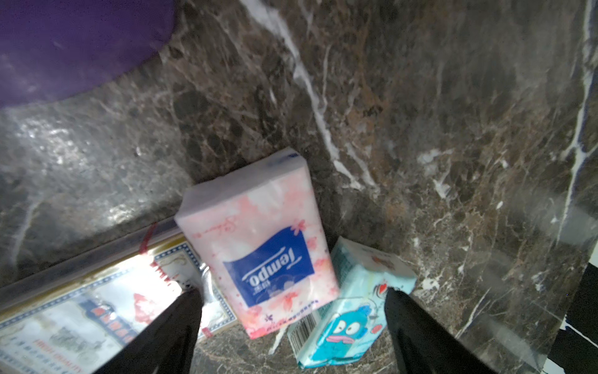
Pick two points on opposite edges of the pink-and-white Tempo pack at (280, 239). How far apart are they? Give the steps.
Physical span ≈ 4.7 cm
Opposite edges: (210, 268), (321, 223)
Span in the image = √((321 − 210)² + (268 − 223)²) = 120 px
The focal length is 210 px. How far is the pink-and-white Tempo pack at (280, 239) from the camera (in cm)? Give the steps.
Distance from the camera = focal length × physical span / span in the image = 210 × 4.7 / 120 = 8.2 cm
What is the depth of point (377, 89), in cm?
10.5
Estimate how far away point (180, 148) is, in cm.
8.9
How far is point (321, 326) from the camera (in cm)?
11.6
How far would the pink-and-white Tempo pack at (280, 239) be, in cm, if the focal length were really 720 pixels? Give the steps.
Distance from the camera = focal length × physical span / span in the image = 720 × 4.7 / 120 = 28.2 cm
